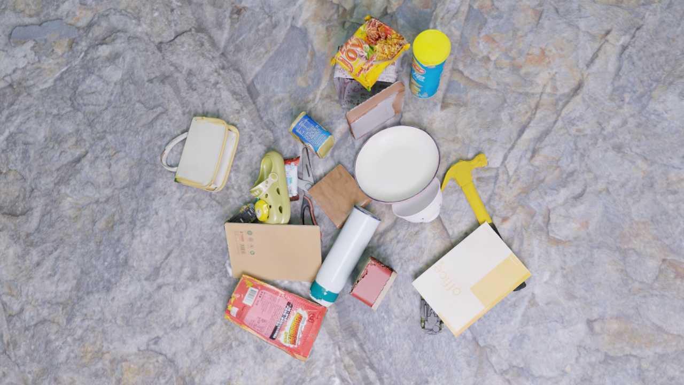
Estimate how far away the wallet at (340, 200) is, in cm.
109.4
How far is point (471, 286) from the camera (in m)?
1.024
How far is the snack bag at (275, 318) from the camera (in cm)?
107.3
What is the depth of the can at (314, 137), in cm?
109.1
